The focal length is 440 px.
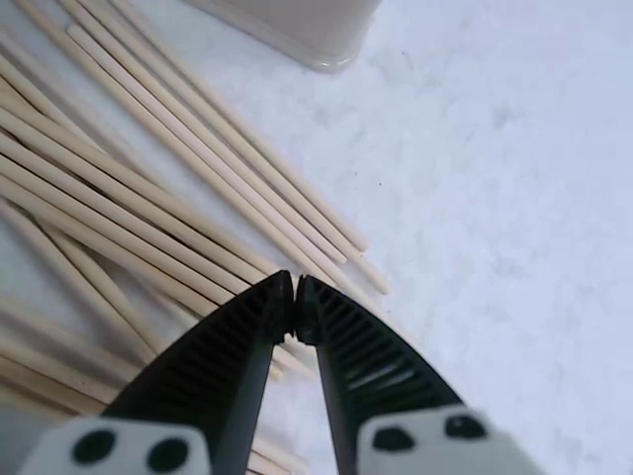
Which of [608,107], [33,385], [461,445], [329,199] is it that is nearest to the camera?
[461,445]

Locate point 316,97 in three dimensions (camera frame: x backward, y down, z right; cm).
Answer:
(-21.1, -6.6, -0.5)

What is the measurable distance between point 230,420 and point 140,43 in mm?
174

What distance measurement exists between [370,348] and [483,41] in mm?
221

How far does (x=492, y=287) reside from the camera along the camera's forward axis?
0.209m

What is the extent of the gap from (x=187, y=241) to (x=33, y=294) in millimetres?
55

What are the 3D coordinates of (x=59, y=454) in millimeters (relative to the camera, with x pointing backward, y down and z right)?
(-70, 34, -42)

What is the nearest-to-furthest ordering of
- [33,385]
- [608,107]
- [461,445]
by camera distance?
[461,445]
[33,385]
[608,107]

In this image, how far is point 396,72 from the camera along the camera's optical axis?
227 millimetres

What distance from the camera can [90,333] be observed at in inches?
6.16

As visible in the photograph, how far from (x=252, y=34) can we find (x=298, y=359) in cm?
14.3

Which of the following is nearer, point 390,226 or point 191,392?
point 191,392

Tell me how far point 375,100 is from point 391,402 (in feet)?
0.545

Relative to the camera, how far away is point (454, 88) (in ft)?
0.786

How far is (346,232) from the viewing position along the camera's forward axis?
19.0 cm

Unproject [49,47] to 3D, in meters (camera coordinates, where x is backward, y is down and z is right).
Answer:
(-0.184, -0.079, -0.114)

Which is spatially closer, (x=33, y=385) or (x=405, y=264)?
(x=33, y=385)

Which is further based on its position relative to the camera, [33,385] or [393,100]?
[393,100]

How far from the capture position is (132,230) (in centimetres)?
16.3

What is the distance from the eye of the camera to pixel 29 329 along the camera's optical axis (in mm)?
152

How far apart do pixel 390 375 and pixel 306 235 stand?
3.86 inches

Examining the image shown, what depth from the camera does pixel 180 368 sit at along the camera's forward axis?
0.095 metres

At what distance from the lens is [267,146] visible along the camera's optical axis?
19.1 centimetres
